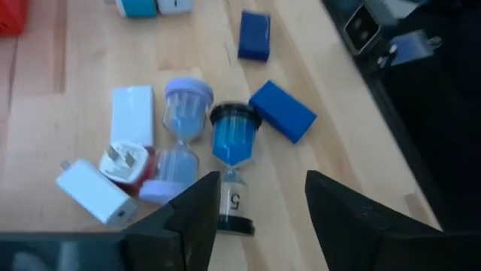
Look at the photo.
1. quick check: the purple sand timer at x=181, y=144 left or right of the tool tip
left
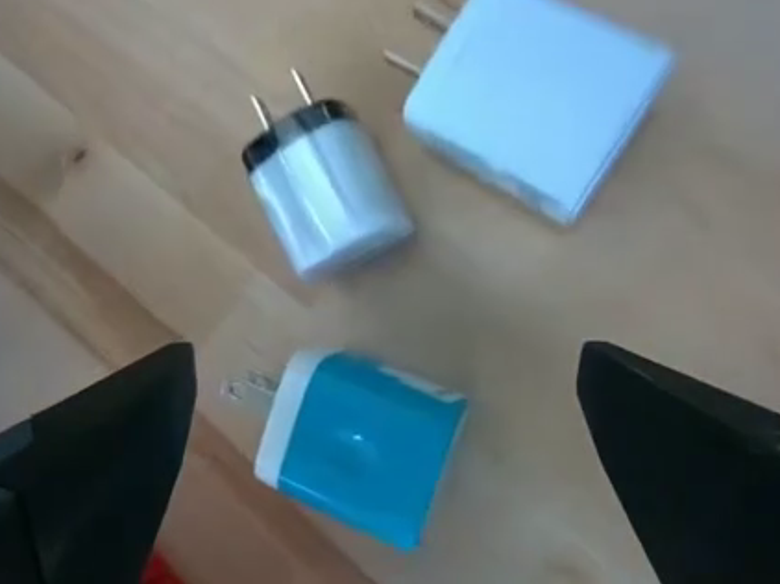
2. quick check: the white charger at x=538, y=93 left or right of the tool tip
right
